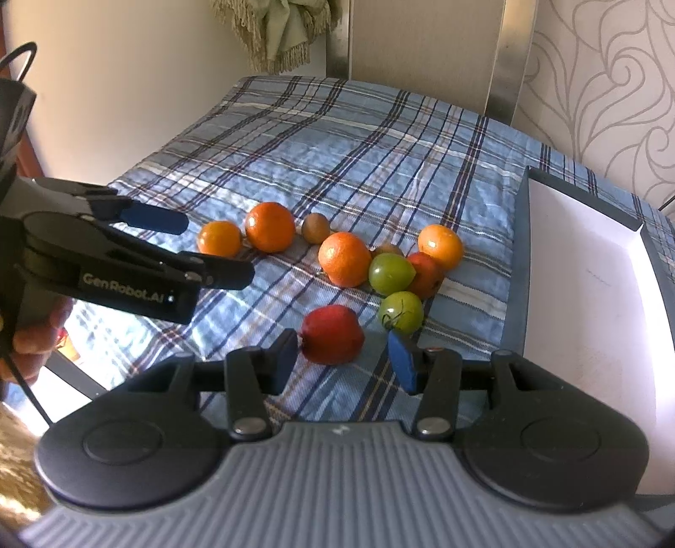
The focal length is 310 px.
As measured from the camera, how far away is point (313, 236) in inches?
9.59

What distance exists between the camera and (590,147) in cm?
44.7

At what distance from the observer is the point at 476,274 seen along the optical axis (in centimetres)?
23.3

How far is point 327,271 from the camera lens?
0.696 ft

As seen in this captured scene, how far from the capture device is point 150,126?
1.485 ft

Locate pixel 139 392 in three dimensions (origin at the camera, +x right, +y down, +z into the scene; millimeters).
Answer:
(-49, 32, 59)

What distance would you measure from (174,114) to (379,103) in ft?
1.226

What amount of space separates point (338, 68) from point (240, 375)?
2.174 ft

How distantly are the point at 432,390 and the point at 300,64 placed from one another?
0.636 metres

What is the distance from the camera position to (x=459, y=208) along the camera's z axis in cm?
29.2

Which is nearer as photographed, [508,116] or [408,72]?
[508,116]

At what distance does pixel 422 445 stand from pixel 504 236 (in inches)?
10.20

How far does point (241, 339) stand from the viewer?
18.1cm

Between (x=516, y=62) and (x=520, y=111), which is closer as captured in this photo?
(x=516, y=62)

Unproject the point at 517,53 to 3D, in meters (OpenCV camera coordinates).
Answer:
(0.295, -0.346, 0.380)

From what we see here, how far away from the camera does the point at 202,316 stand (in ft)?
0.622

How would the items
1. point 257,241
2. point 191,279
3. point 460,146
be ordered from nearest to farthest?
point 191,279, point 257,241, point 460,146

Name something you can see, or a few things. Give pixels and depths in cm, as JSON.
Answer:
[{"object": "red fruit", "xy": [332, 334], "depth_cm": 15.3}]
